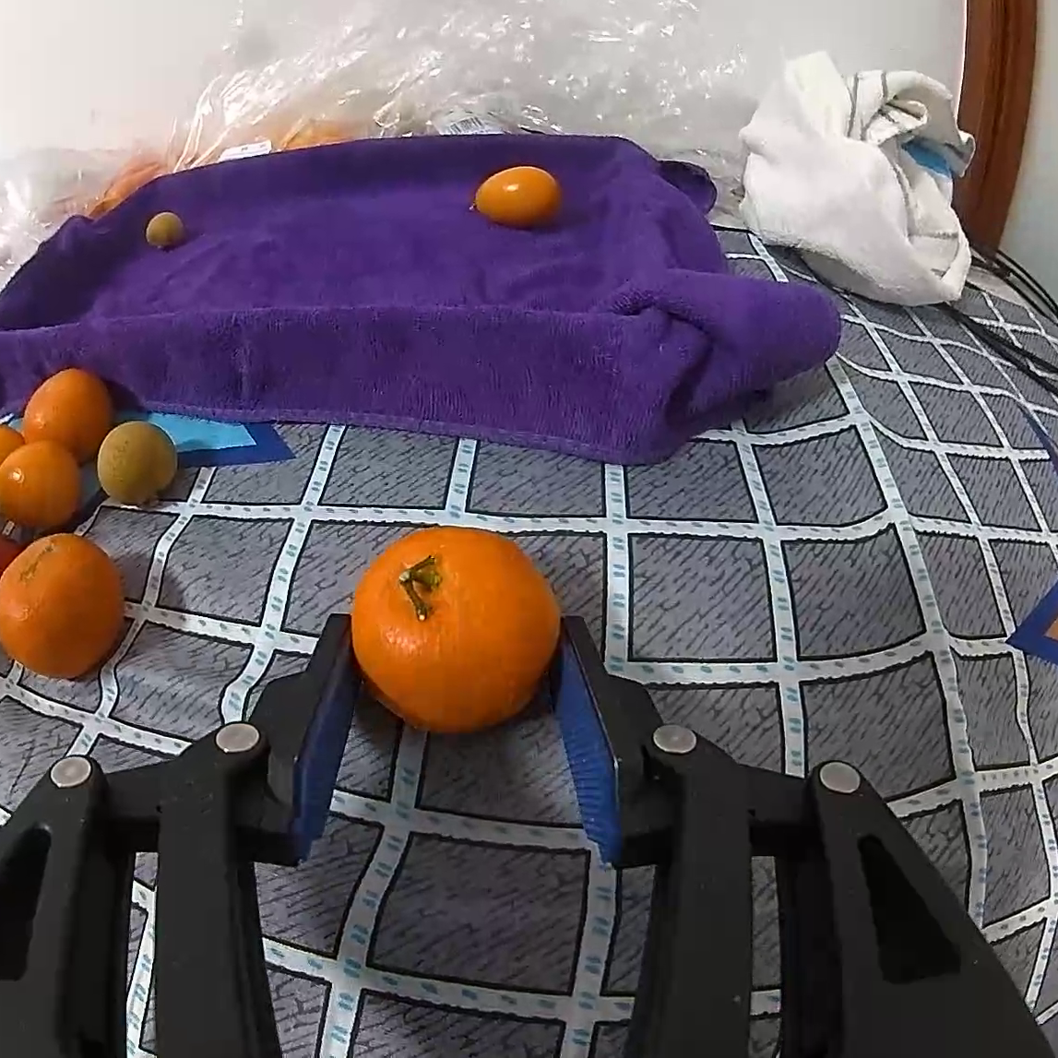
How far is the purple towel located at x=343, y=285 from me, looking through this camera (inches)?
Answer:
9 inches, roughly.
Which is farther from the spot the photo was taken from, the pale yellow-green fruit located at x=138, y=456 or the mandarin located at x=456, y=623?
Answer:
The pale yellow-green fruit, it's more distant.
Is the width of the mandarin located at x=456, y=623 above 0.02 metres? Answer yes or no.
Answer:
yes
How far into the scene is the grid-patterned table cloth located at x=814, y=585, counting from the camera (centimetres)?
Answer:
I'd estimate 12 centimetres.
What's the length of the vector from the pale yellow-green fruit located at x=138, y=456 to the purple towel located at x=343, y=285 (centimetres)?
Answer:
About 12 centimetres, straight-line.
